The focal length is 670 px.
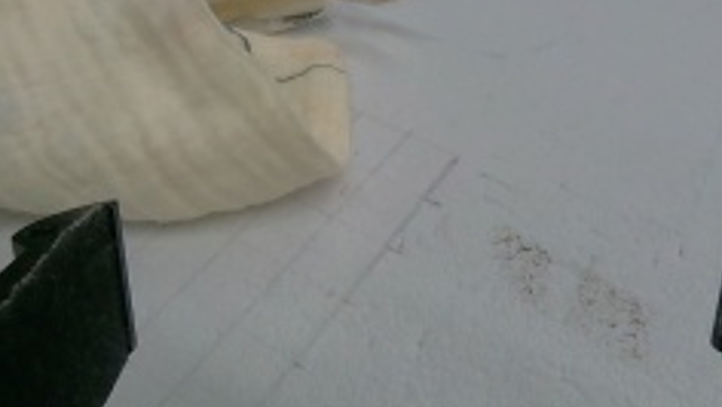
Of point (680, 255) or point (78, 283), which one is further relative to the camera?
point (680, 255)

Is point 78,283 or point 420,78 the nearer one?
point 78,283

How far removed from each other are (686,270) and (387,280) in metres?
0.091

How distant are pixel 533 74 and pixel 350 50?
73 mm

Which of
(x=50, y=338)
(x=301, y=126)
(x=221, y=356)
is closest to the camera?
(x=50, y=338)

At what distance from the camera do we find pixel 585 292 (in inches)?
7.60

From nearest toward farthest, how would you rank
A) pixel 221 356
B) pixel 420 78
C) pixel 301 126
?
pixel 221 356 → pixel 301 126 → pixel 420 78

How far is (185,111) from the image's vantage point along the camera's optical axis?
192 mm

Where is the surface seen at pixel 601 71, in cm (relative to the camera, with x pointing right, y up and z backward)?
(9.6, 5.3, -26.8)

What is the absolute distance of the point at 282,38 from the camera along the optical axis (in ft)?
0.875

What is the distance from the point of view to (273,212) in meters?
0.206

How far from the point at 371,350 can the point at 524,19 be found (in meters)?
0.180

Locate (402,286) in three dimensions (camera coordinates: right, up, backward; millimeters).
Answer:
(12, -23, -190)

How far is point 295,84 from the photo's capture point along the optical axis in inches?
9.57

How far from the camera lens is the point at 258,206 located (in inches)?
8.13

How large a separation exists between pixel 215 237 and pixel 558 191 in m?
0.111

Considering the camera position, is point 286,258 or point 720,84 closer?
point 286,258

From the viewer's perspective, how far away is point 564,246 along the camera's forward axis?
0.204 meters

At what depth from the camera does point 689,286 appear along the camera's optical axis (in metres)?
0.197

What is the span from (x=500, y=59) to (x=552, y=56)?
0.022 m

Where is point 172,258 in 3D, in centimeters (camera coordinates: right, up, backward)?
(-5.4, -1.6, -19.1)

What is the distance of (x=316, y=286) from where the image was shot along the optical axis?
18.8 cm

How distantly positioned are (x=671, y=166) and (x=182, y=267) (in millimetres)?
168
